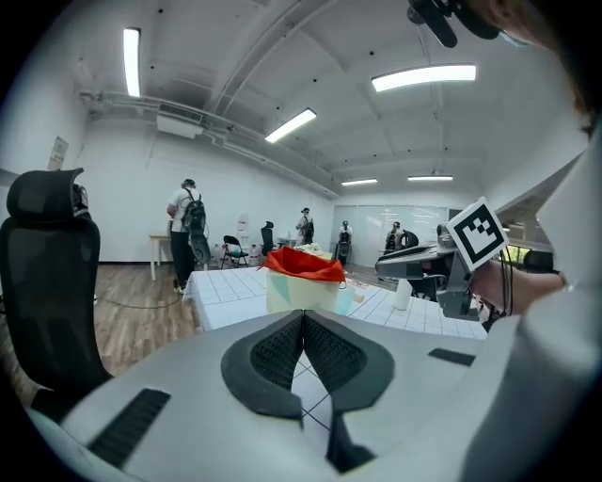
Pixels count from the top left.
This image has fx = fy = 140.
how much further back is point (282, 167) compared to point (268, 112)
Use m. Roughly is fine. Leave out the unit.
1.1

What distance is the container near (293, 295) from the camera at in m? Roughly is fine. Leave out the unit.
0.3

Point (309, 197): less than 7.1 meters from camera?
Yes.

Given point (356, 214) and point (385, 218), return the one farther from the camera.
point (356, 214)

Guess how far point (299, 180) is from the lens. Use m. Roughly is fine. Leave out the unit.
4.7

Point (265, 242) — depth in m? Roughly is fine. Leave out the unit.
3.5

